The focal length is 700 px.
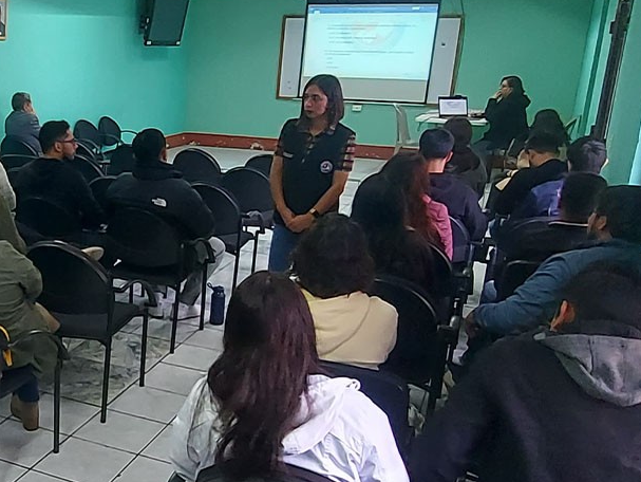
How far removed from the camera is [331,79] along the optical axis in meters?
3.36

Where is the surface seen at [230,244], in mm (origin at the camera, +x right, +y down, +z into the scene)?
(-608, 26, 4653)

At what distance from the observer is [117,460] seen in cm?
266

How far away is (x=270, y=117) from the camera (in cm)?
1120

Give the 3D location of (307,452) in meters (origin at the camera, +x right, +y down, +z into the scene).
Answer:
(-0.03, 0.43, 1.40)

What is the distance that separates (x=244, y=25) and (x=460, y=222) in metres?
8.04

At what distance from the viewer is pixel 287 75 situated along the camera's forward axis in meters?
11.0

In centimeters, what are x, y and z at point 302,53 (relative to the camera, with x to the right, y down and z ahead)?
(-28, -271, 1030)

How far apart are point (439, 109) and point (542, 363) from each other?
7.54 m

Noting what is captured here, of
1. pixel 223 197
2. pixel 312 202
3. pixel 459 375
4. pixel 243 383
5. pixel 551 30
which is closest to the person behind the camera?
pixel 243 383

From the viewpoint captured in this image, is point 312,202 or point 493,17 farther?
point 493,17

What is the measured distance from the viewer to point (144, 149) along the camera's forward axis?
356cm

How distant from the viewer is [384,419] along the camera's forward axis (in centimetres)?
152

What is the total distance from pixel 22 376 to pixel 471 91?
8869 millimetres

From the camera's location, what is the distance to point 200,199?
364 cm

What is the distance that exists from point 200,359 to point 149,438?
84 centimetres

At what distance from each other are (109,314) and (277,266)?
3.55ft

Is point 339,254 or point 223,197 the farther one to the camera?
point 223,197

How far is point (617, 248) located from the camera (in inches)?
99.4

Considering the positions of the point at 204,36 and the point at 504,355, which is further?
the point at 204,36

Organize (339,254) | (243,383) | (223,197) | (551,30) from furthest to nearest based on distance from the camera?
(551,30) > (223,197) > (339,254) > (243,383)

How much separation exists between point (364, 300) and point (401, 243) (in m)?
0.75

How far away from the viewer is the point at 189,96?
37.6 ft
